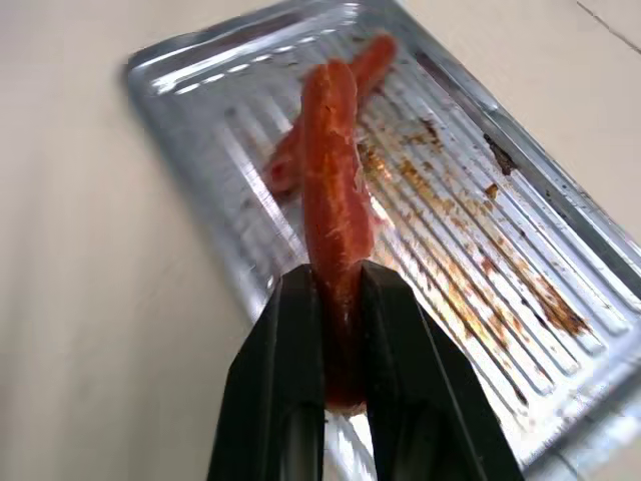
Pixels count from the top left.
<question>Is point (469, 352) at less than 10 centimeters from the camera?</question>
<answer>no</answer>
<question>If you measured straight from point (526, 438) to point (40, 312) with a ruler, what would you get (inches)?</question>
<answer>around 7.4 inches</answer>
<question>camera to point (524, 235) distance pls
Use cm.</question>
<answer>around 16.3 centimeters</answer>
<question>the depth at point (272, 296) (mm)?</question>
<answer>around 79 millimeters</answer>
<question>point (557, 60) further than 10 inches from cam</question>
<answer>no</answer>
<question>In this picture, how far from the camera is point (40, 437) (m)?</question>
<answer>around 0.140 meters</answer>
